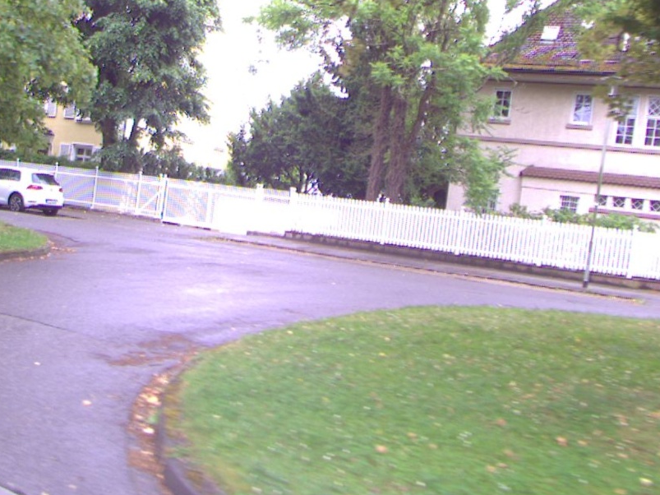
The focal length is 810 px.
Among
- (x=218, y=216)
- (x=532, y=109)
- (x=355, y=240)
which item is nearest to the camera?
(x=355, y=240)

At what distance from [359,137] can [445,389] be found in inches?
1021

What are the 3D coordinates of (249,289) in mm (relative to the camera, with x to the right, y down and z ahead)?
(-1242, 616, 12350)

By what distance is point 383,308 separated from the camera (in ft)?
39.9

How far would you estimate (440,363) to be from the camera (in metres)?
8.05

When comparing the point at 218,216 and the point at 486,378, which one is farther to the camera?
the point at 218,216

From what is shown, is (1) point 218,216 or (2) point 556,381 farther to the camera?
(1) point 218,216

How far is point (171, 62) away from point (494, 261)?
14.5 metres

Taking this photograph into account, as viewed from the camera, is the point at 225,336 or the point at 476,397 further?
the point at 225,336

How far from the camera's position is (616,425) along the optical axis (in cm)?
642

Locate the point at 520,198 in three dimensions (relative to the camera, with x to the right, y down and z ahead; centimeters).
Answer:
(713, -178, 3131)

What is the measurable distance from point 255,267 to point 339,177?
1781 cm

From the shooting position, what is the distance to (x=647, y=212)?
96.8 ft

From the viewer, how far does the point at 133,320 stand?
29.6 ft

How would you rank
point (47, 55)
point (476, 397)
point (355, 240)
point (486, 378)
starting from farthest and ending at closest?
point (355, 240) → point (47, 55) → point (486, 378) → point (476, 397)

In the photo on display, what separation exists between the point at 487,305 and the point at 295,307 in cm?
407

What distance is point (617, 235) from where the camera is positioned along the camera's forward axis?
76.0 ft

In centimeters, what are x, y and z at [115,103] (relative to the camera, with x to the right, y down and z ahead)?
(-817, -528, 3021)

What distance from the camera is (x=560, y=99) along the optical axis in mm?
30881

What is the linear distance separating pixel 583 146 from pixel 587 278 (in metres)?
10.9

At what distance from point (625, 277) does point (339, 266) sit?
1028 centimetres

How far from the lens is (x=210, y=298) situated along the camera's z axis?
36.2ft

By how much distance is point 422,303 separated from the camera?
43.6ft
